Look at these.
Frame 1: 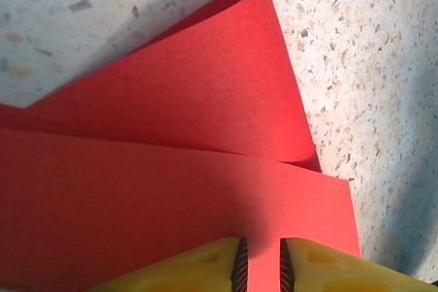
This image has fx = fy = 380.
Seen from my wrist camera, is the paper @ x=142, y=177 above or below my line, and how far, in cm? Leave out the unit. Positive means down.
-3.1
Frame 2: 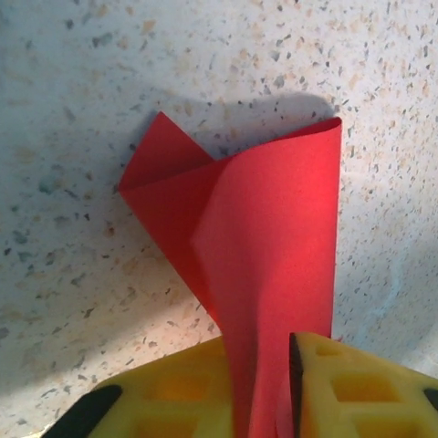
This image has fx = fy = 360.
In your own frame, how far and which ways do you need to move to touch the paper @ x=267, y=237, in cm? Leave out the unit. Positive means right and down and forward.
[-0.2, -1.6, 3.0]
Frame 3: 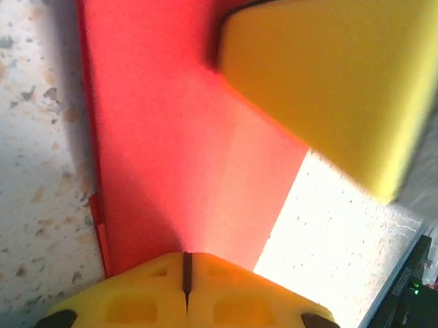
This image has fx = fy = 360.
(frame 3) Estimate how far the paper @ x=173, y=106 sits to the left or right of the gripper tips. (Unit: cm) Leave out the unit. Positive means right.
-0.3
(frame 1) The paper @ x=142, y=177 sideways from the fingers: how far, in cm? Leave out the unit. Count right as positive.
-2.2
